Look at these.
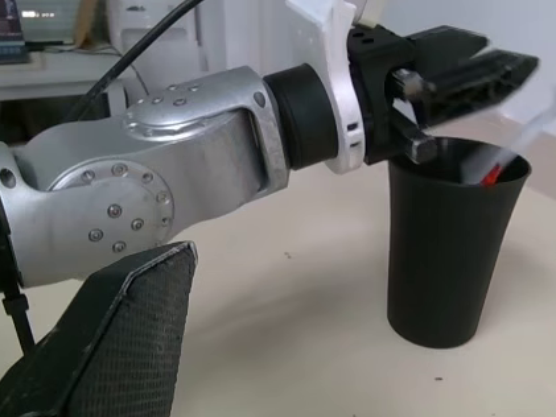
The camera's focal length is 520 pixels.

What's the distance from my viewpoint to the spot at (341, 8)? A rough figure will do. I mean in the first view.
approx. 0.20 m

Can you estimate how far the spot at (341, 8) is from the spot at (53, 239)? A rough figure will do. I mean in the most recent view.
approx. 0.14 m

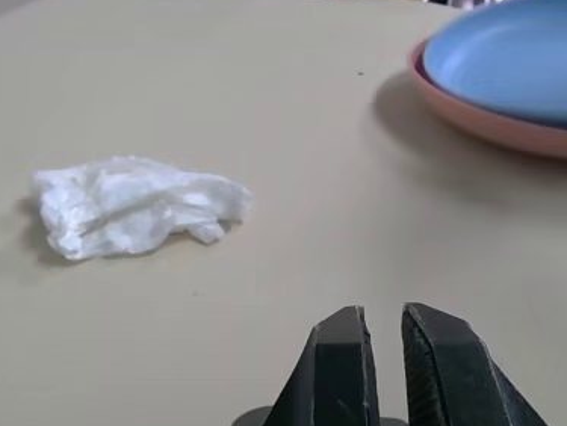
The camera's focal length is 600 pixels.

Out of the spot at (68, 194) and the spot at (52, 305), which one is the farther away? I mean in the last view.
the spot at (68, 194)

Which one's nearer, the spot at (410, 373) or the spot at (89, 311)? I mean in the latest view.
the spot at (410, 373)

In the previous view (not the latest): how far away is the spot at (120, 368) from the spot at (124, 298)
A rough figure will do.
approx. 0.01 m

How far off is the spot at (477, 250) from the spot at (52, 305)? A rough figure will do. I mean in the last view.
approx. 0.19 m

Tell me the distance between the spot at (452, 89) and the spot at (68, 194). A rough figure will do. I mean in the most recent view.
approx. 0.24 m

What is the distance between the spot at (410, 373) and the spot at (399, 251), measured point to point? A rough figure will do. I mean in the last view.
approx. 0.19 m

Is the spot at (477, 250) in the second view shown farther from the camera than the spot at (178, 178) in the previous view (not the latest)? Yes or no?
yes

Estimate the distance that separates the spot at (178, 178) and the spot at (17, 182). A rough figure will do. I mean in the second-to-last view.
approx. 0.06 m

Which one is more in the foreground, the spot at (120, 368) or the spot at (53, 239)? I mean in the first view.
the spot at (120, 368)

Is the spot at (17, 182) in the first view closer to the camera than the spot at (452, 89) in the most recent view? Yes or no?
yes

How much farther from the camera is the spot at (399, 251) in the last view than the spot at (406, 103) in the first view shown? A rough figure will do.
0.04 m

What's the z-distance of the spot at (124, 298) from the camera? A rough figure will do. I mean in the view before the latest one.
approx. 0.07 m

